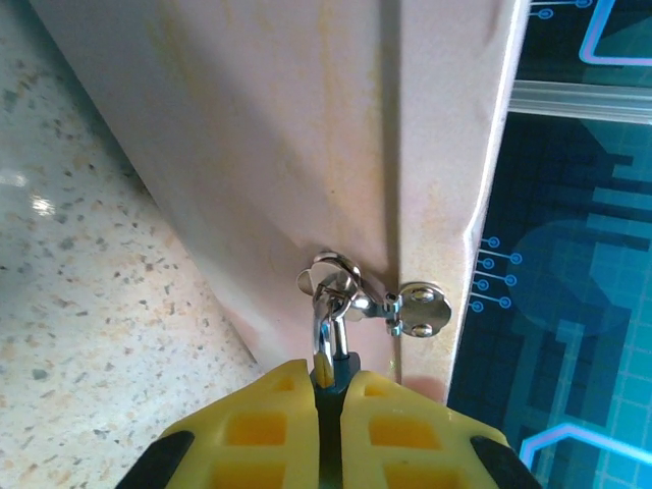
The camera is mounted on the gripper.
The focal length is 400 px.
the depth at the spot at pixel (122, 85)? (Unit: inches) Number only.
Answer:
3.2
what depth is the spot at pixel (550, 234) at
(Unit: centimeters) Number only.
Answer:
63.3
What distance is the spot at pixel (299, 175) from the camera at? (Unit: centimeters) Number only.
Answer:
7.9
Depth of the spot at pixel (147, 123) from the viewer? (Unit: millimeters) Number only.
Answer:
88
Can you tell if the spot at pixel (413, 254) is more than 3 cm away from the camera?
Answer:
Yes.
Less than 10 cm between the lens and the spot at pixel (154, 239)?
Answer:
No.
